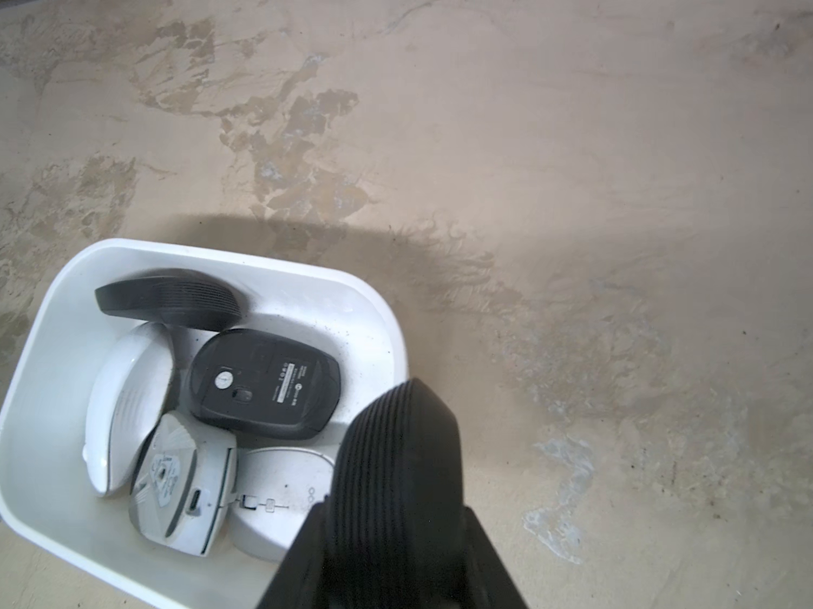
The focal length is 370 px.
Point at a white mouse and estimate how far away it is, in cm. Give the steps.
Pixel: (133, 382)
Edges: (90, 396), (158, 419)
Size in the image = √((158 - 90)² + (419 - 396)²) = 72 px
Actual size ≈ 4.6 cm
Distance from the camera = focal length × actual size / size in the image = 370 × 4.6 / 72 = 23.6 cm
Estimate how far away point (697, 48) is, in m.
0.24
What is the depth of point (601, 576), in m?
0.19
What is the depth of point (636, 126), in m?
0.23
